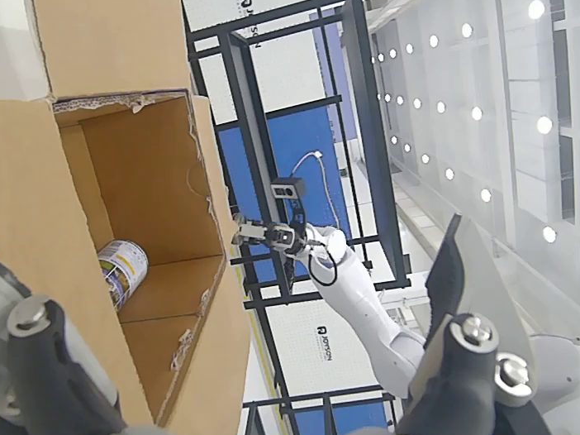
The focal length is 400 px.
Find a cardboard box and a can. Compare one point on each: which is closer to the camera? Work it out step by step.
Cardboard box: at (116, 154), depth ≈ 52.7 cm
Can: at (123, 263), depth ≈ 44.6 cm
Comparison: 44.6 < 52.7
Answer: can
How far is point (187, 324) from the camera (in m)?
0.396
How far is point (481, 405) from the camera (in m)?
0.067
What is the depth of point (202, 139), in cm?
51.7
